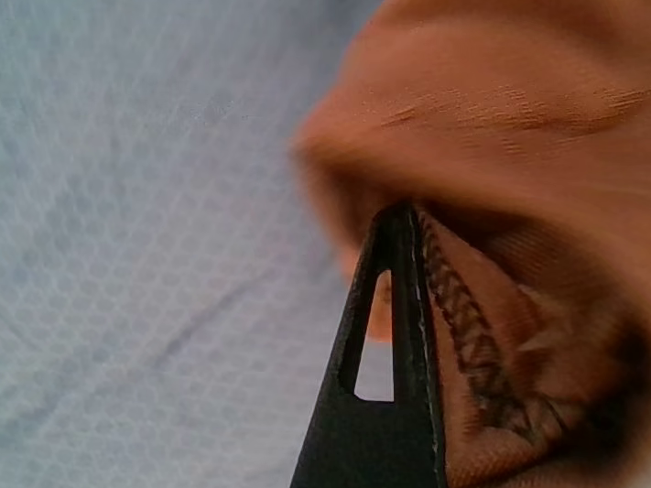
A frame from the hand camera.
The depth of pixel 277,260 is 209 millimeters.
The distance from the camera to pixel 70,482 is 239 millimeters.
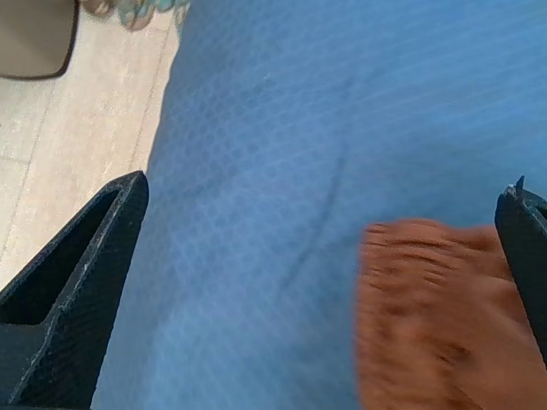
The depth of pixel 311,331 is 212 millimeters.
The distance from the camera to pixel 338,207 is 219 millimeters.
